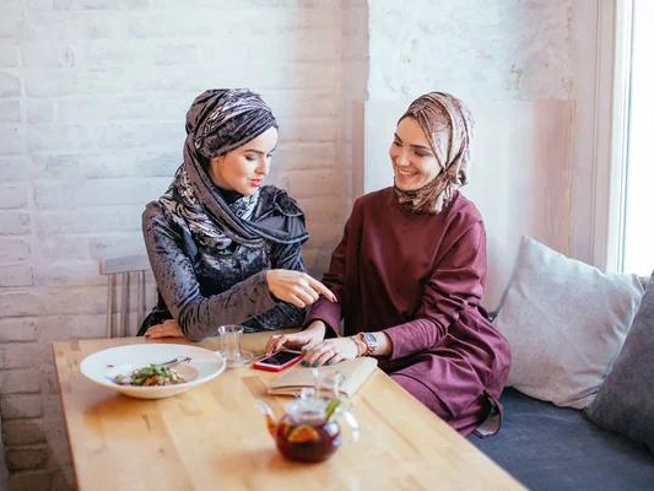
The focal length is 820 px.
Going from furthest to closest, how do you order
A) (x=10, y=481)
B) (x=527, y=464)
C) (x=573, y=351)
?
(x=10, y=481) > (x=573, y=351) > (x=527, y=464)

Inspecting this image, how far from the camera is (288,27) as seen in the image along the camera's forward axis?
276 cm

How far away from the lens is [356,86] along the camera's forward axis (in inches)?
108

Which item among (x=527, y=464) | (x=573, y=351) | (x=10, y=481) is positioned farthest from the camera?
(x=10, y=481)

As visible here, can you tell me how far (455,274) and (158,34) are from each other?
125 cm

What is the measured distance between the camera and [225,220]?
2272 millimetres

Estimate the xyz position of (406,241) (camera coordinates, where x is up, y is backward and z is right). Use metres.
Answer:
(0.01, -2.30, 0.22)

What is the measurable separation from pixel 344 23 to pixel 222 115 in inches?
31.4

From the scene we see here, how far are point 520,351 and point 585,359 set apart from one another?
0.62 feet

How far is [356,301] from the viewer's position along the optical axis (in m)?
2.42

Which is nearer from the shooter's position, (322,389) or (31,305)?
(322,389)

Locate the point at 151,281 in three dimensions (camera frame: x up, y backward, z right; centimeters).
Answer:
(-12, -275, -59)

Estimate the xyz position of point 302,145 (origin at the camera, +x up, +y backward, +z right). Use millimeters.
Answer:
(345, -2843, -85)

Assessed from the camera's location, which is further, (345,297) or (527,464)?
(345,297)

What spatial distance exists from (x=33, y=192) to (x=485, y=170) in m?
1.47

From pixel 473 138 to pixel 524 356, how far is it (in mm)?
651

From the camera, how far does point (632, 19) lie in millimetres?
2540

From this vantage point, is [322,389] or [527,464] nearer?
[322,389]

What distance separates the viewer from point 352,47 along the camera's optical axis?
109 inches

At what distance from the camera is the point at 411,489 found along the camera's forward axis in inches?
51.7

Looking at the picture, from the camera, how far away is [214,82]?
272cm

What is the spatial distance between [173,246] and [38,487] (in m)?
1.17

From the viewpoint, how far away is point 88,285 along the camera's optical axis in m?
2.72
